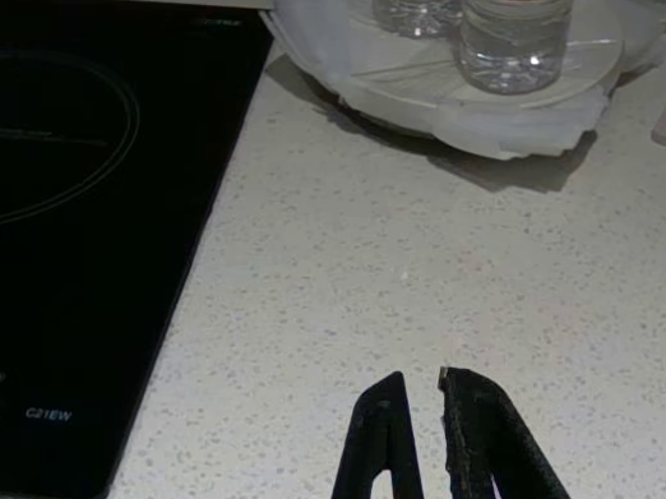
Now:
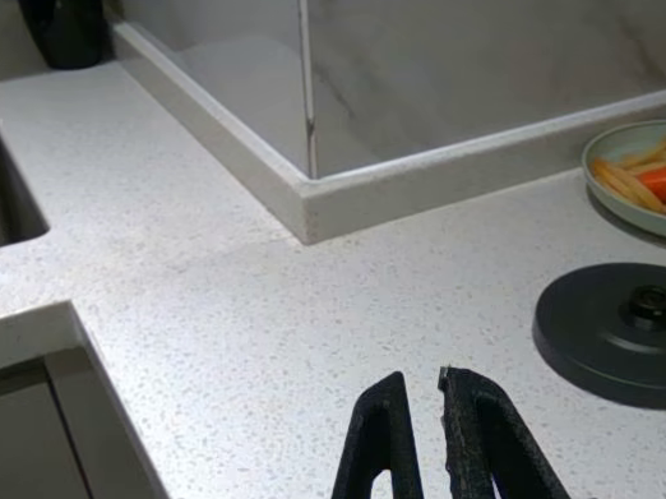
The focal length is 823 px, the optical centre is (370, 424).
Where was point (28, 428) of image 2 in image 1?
out of view
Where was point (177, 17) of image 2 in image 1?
out of view
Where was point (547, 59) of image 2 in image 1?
out of view
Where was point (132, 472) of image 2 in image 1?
out of view
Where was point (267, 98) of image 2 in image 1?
out of view
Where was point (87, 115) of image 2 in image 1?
out of view
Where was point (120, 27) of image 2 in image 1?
out of view
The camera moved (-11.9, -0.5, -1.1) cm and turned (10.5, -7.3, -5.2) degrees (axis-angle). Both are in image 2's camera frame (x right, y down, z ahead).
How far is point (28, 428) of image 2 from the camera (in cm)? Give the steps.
Same point in image 1: out of view, so can't triangulate
Depth: about 63.8 cm
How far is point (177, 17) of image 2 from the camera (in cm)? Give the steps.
Same point in image 1: out of view, so can't triangulate
Depth: about 74.5 cm
